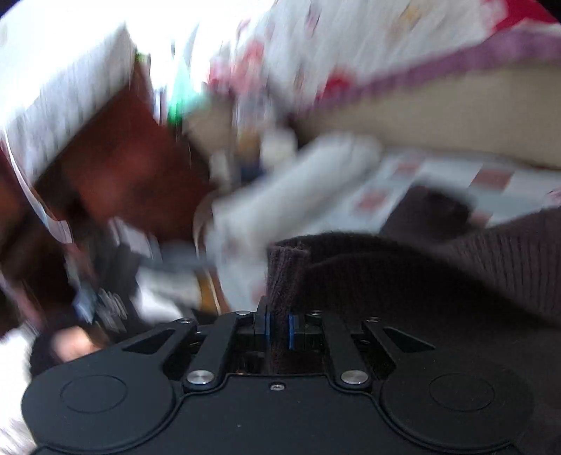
### Tell me the distance from the camera to the floral quilt @ 351,46. (in m) Reply in plain English.
The range from the camera to the floral quilt @ 351,46 is 0.420 m.

### i need the depth for the surface at 420,145
(in m) Reply in plain English.
The surface at 420,145 is at a depth of 0.469 m.

### Depth ordering question: the surface at 326,112 in front of the surface at 290,293 relative to the camera? (Y/N)
N.

